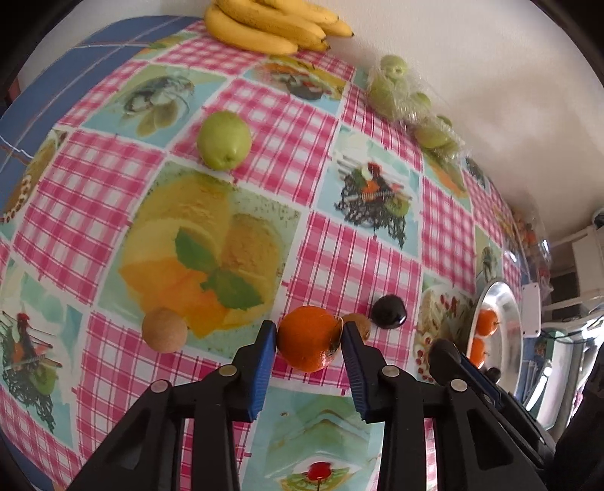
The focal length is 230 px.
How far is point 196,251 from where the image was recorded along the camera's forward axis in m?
0.14

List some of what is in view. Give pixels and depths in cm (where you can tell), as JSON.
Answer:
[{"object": "mandarin", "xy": [308, 338], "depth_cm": 11.5}, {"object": "kiwi", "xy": [361, 326]}, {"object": "tablecloth", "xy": [359, 151], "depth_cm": 21.6}]

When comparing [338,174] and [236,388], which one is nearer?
[236,388]

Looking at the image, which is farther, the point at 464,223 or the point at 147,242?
the point at 464,223

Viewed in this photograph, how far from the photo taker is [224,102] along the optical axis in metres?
0.17

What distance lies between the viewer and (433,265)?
0.22 metres

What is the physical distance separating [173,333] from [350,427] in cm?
14.5

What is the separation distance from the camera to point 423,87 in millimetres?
268

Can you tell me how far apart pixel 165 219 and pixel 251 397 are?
0.13 meters

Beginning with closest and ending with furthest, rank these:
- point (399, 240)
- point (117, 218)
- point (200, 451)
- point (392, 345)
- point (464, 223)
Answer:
point (200, 451) → point (117, 218) → point (392, 345) → point (399, 240) → point (464, 223)

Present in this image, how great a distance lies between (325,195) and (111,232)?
6.64 inches

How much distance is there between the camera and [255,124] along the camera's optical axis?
177 millimetres

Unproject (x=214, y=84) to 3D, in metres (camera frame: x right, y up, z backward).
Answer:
(-0.094, 0.187, -0.170)

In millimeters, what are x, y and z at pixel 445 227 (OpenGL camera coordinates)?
(172, 48, -248)

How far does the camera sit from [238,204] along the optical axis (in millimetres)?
156

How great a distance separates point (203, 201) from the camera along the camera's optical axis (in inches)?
5.77

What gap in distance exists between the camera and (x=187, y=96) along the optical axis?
0.515 feet

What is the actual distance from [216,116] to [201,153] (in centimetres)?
3.0
